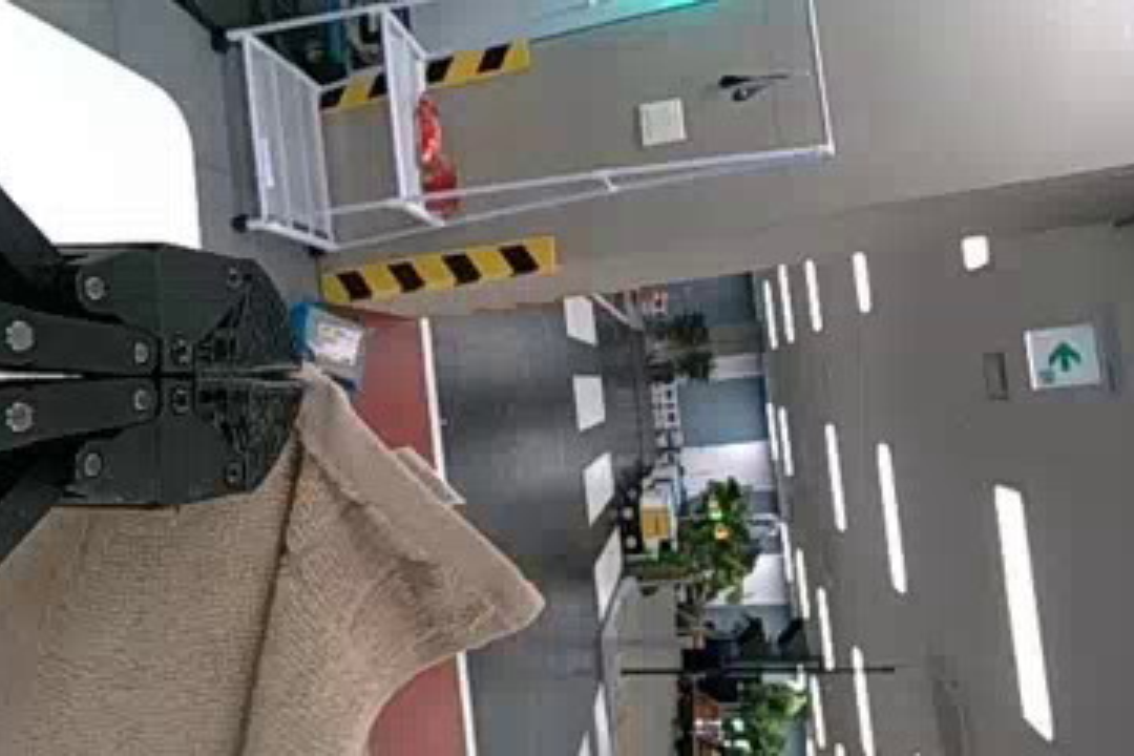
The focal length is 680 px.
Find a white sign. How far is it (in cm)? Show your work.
Position in the image: (1059, 348)
Edge pixels: (1061, 330), (1068, 386)
Apparent span = sqrt((1068 - 1061)^2 + (386 - 330)^2) = 56 px
Physical span ≈ 21.4 cm
Depth = focal length * physical span / apparent span = 680 * 21.4 / 56 = 259.9 cm
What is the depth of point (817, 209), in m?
1.883
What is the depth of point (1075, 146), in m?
1.728
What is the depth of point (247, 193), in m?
1.925
